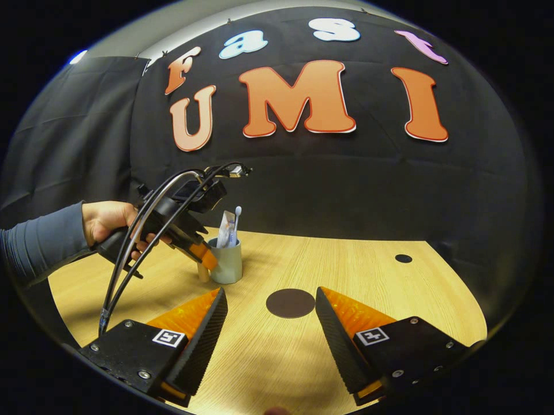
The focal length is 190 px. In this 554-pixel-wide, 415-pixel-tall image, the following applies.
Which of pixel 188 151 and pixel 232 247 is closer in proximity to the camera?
pixel 232 247

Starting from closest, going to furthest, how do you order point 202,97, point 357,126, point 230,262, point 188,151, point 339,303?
point 339,303, point 230,262, point 357,126, point 202,97, point 188,151

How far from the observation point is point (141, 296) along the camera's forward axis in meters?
0.262

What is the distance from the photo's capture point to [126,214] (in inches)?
8.29

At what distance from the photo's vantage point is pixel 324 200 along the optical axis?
567mm

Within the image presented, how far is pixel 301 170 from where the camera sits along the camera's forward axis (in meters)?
0.554

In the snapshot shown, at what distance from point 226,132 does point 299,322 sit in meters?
0.644

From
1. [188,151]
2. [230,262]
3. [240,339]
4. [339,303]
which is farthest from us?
[188,151]

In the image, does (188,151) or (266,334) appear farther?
(188,151)

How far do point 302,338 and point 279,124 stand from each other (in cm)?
59.4

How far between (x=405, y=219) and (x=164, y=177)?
0.984 m

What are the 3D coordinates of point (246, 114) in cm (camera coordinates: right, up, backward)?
(-9.6, 34.9, -53.4)

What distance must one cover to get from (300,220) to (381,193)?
0.285 meters

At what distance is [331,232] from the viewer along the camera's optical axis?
1.969 feet

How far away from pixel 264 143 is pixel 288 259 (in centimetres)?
40.1

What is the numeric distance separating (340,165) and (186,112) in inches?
25.23

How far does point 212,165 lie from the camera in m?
0.652

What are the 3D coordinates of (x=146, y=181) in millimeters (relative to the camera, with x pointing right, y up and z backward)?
(-619, 150, -721)

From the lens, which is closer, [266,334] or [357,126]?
[266,334]

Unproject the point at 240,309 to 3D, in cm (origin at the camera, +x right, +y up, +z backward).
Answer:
(-6.3, -20.2, -27.5)

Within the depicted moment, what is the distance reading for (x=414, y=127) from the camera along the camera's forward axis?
1.226 ft

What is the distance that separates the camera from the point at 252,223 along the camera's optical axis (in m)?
0.687

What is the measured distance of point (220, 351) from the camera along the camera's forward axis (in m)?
0.171
